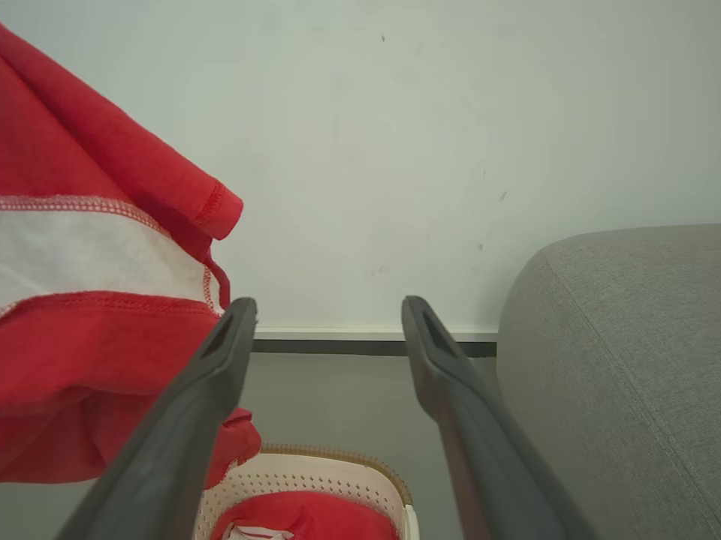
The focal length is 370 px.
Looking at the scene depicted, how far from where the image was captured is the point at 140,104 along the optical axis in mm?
610

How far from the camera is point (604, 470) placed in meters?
0.266

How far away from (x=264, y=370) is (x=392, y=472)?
44.6 cm

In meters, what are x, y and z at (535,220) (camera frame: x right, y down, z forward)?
(0.286, -0.080, 0.611)

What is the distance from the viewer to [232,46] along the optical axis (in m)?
0.556

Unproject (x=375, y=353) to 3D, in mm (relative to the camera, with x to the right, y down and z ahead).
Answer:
(31, 181, 774)

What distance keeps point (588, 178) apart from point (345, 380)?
1.801 ft

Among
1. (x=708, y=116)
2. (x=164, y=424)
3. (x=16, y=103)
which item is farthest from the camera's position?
(x=708, y=116)

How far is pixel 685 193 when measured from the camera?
0.560m

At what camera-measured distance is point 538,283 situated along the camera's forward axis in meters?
0.452

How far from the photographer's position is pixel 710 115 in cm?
51.1

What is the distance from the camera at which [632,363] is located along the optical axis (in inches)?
11.43

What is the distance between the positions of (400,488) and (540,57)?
0.581 m

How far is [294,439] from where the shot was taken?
620 mm

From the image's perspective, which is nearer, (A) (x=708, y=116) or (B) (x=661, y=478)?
(B) (x=661, y=478)

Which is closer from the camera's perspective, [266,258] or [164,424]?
[164,424]

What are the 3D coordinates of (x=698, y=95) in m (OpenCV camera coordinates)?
(0.458, -0.238, 0.503)

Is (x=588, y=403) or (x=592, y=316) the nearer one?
(x=588, y=403)

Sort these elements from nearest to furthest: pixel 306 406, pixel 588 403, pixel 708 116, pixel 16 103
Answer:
pixel 16 103
pixel 588 403
pixel 708 116
pixel 306 406

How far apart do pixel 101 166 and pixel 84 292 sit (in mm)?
55

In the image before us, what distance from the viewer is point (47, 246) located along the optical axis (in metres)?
0.134

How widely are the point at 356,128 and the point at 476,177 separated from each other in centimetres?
20.4

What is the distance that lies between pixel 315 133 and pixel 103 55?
0.372 meters
